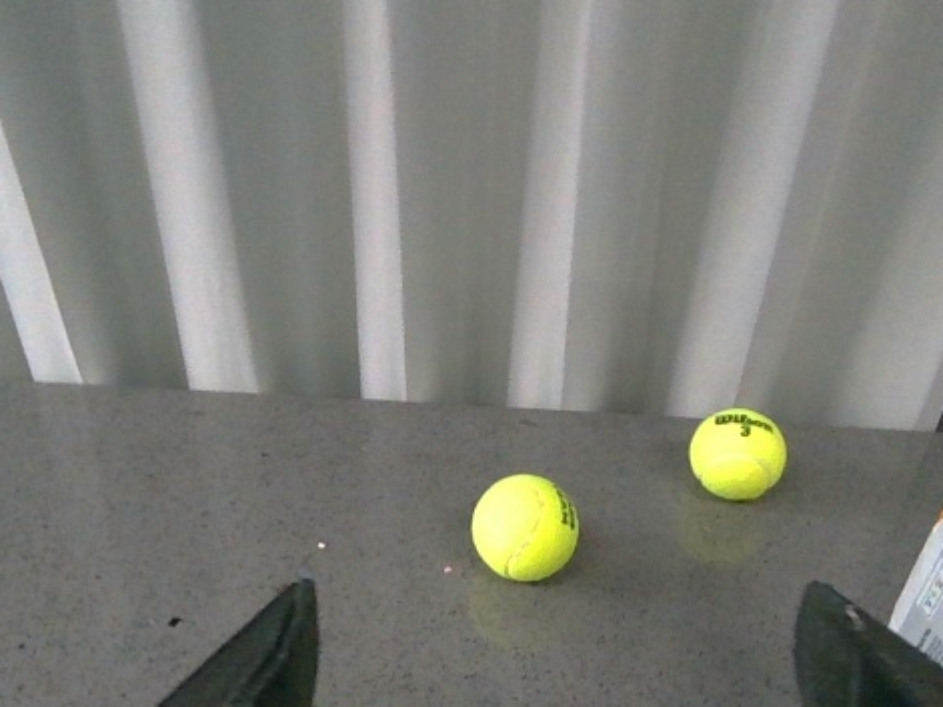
[INFO] forward fingertip travel left to the ball at (523, 515): 12.5 inches
